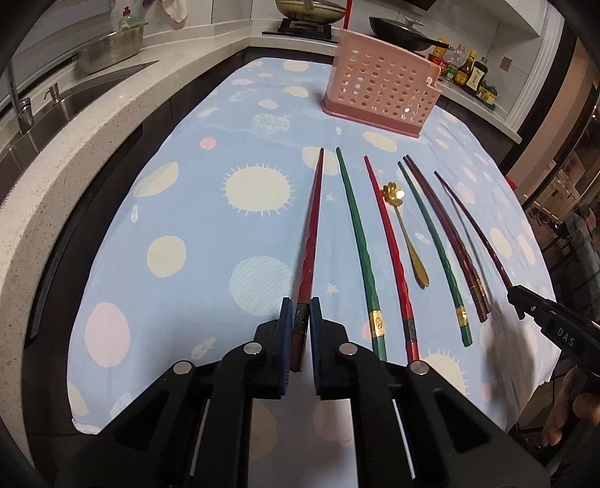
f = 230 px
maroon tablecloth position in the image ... not in view
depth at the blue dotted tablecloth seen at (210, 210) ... 18.5 cm
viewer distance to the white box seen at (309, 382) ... not in this picture
